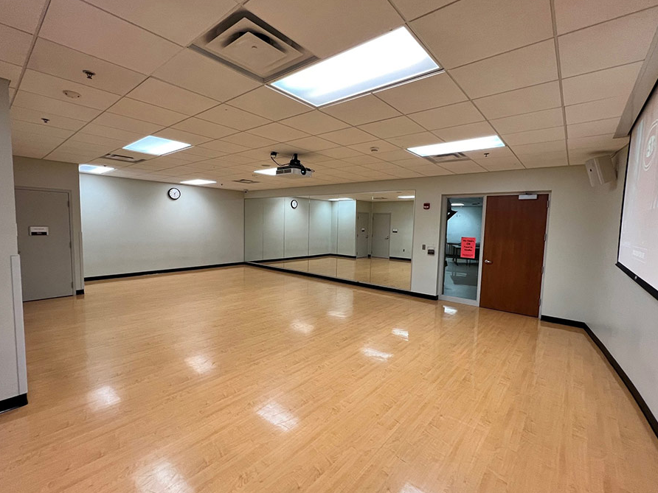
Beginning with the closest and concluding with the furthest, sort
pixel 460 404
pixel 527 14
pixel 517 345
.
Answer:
pixel 527 14 < pixel 460 404 < pixel 517 345

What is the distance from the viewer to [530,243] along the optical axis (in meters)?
5.41

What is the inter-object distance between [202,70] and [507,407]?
12.4 ft

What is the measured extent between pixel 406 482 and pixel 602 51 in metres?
2.96

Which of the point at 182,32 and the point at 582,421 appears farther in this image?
the point at 582,421

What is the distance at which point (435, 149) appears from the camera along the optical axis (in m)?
4.48

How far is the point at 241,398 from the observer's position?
276cm

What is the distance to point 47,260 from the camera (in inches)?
240

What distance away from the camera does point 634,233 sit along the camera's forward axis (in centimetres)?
274

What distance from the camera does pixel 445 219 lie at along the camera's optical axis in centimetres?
644

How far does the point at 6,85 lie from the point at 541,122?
485 centimetres

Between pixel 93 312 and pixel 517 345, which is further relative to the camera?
pixel 93 312

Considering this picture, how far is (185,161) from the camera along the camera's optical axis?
5.62 meters

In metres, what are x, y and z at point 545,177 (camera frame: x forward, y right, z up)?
(5.12, 3.77, 1.19)

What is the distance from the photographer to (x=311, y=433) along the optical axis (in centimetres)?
230

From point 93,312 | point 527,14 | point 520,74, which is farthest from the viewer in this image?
point 93,312

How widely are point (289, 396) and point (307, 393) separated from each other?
0.17 metres

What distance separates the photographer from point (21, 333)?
268 cm

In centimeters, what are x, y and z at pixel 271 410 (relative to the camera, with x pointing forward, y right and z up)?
(258, -49, -141)

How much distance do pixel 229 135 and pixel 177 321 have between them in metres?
2.98

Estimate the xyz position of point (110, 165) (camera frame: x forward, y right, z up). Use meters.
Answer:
(6.22, -4.41, 1.64)

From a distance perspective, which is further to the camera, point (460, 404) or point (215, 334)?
point (215, 334)

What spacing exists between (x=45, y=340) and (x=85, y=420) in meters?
2.32
